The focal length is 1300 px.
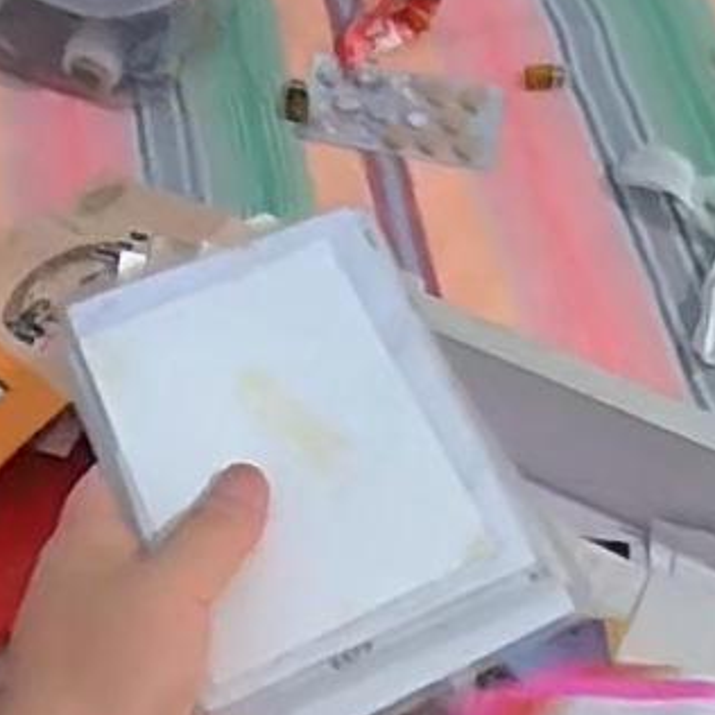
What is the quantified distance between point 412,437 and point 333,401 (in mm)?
28

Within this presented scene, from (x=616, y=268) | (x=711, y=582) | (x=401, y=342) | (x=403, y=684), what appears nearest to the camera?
(x=403, y=684)

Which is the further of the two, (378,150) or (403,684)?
(378,150)

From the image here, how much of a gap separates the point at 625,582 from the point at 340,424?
0.668 feet

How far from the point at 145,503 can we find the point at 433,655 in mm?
98

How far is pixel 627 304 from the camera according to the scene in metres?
0.642

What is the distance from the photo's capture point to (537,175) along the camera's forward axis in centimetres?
69.2

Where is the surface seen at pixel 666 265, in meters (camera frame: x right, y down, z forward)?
(0.156, -0.047, 0.653)

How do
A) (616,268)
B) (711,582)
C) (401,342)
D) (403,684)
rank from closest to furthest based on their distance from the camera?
(403,684) → (401,342) → (711,582) → (616,268)

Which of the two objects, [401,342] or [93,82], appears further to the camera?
[93,82]

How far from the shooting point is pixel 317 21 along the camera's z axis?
74.9 cm

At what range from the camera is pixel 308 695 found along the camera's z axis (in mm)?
363

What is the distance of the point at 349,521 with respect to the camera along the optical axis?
0.384 m

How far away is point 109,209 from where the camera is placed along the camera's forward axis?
2.072ft

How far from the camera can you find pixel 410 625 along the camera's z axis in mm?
368

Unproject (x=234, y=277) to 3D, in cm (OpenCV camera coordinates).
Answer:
(-4.1, -2.7, 43.3)

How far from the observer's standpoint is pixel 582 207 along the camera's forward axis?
26.77 inches

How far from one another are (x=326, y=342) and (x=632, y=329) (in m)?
0.263

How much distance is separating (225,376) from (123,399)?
0.033 meters

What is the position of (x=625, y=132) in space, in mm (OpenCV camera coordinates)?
(146, -123, 701)

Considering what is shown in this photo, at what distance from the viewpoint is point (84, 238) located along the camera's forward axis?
0.618 m

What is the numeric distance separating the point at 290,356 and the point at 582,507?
20.6 centimetres

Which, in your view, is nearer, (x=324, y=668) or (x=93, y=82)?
(x=324, y=668)
